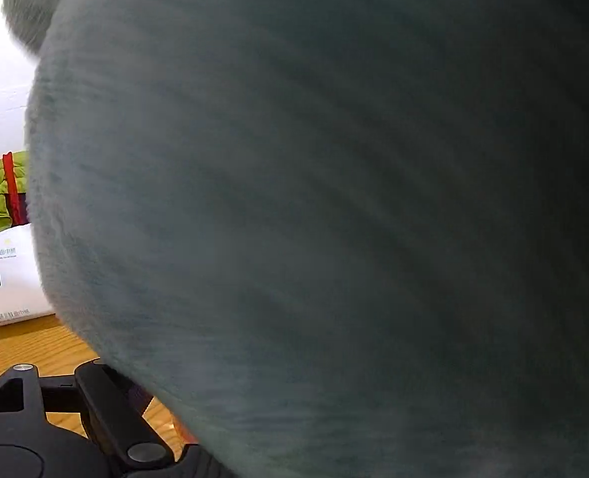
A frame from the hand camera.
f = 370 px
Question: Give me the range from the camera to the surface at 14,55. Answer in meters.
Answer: 1.035 meters.

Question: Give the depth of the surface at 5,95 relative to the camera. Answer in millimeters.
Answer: Looks like 1046 millimeters.

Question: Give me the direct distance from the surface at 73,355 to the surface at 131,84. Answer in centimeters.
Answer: Roughly 26.3 centimeters in a straight line.

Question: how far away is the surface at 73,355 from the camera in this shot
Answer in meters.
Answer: The surface at 73,355 sits about 0.239 meters away.

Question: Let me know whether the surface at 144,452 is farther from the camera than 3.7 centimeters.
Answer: Yes.

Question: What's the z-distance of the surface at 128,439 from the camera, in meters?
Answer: I'd estimate 0.062 meters.

